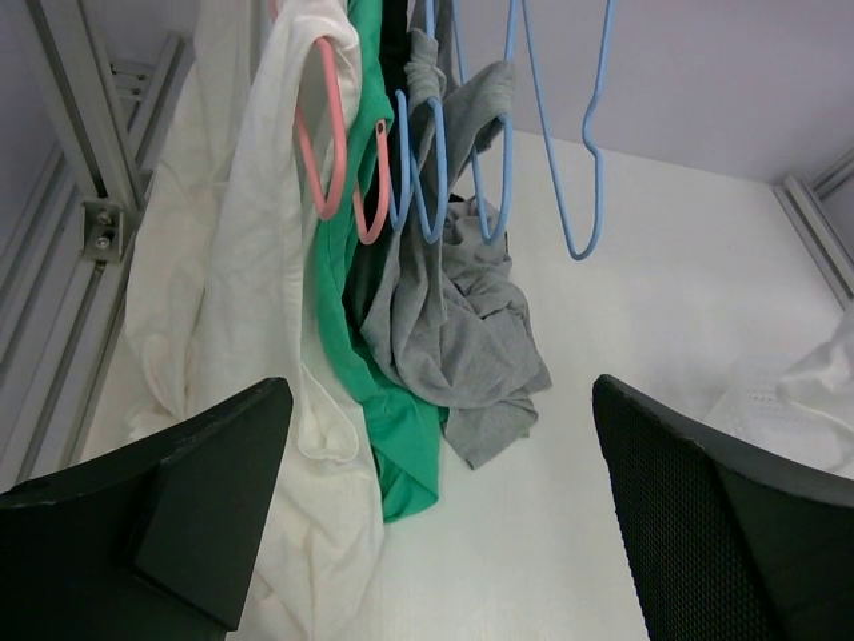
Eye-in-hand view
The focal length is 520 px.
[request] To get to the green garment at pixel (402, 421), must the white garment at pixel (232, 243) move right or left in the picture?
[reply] right
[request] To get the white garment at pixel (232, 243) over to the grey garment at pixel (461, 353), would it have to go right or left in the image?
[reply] right
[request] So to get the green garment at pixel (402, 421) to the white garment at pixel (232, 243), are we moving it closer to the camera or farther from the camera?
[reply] closer
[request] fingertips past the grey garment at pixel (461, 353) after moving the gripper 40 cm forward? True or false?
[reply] True.
